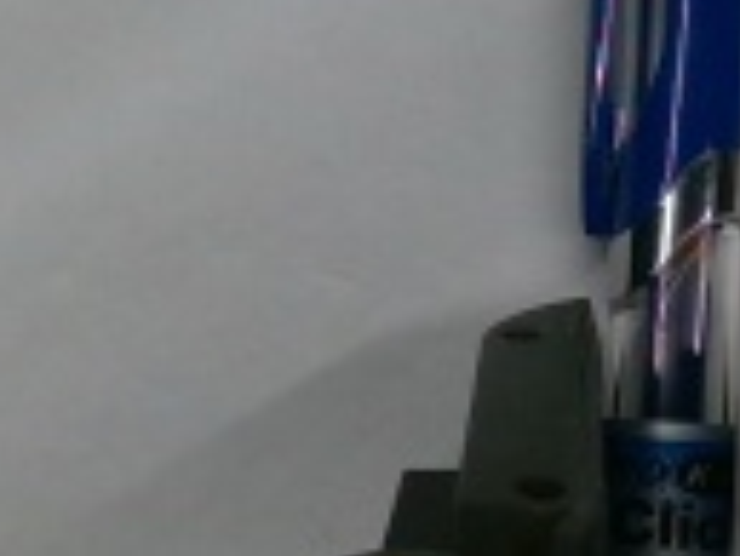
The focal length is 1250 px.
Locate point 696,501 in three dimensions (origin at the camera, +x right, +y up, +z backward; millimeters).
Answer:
(24, -16, -87)

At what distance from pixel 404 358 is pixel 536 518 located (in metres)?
0.04

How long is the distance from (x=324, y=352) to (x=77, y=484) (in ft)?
0.08

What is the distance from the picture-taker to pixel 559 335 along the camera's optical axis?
92mm

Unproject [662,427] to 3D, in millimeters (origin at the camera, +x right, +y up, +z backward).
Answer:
(21, -11, -87)

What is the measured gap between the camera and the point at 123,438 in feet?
0.37

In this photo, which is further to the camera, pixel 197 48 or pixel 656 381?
pixel 197 48

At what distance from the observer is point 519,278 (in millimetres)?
110

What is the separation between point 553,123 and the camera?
11.1 cm

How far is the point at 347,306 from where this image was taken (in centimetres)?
11.1

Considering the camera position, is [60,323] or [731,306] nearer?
[731,306]

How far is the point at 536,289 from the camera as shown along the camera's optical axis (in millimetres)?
109

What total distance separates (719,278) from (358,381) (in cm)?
3.5

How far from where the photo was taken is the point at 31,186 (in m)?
0.12

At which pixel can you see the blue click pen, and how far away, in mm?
(674, 140), 95 mm

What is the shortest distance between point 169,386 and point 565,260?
36 millimetres

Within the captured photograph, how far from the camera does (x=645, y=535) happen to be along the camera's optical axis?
8.7 centimetres
